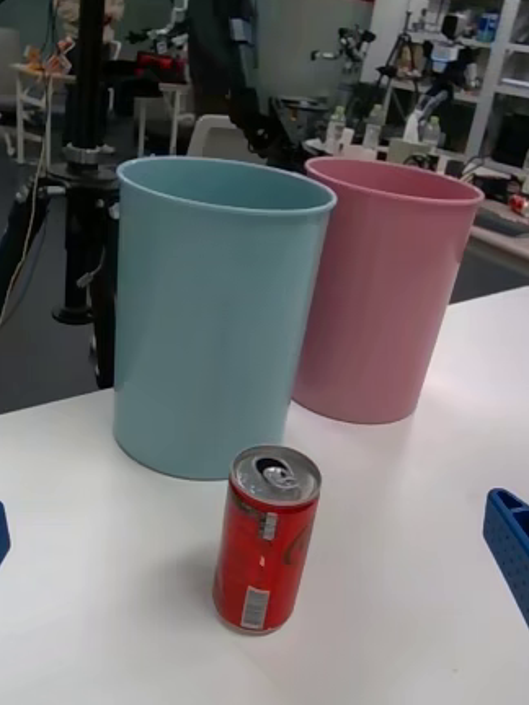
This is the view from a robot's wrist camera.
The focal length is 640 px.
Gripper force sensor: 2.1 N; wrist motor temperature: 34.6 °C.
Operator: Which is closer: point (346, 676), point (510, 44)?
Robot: Point (346, 676) is closer to the camera.
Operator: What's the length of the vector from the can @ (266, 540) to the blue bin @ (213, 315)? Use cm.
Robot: About 16.0 centimeters apart.
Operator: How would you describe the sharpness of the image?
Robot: The image is somewhat soft, with limited fine detail.
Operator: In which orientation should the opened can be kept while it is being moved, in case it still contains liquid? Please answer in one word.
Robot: Upright
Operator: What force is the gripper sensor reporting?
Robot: It reports 2.1 N.
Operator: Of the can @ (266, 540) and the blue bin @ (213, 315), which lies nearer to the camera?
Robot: Closer: the can
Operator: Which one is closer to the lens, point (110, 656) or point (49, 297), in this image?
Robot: Point (110, 656), it seems.
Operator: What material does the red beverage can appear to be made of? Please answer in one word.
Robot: Metal
